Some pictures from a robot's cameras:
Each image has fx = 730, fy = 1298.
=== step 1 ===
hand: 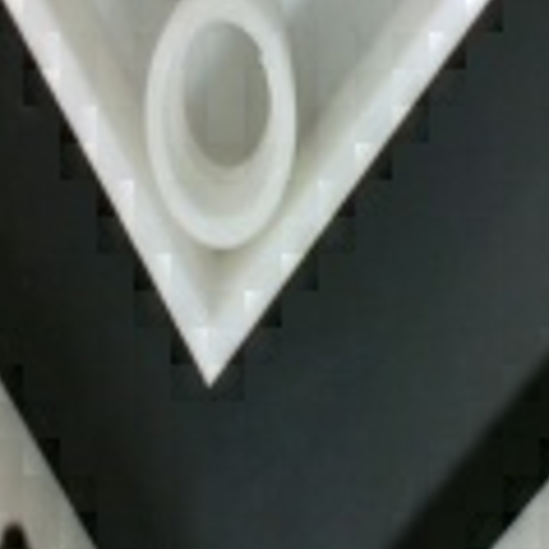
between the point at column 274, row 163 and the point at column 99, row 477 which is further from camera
It would be the point at column 99, row 477.
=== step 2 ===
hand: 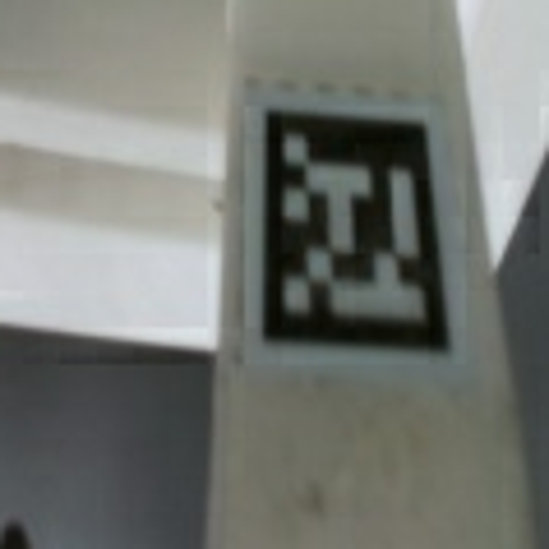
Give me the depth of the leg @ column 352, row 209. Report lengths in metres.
Roughly 0.090 m.
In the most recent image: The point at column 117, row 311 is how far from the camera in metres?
I'd estimate 0.154 m.
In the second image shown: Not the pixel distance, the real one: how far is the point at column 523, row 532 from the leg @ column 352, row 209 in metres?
Roughly 0.029 m in a straight line.
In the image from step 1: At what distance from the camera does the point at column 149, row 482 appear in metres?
About 0.223 m from the camera.
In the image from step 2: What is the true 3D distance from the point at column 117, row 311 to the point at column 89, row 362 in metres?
Around 0.061 m.
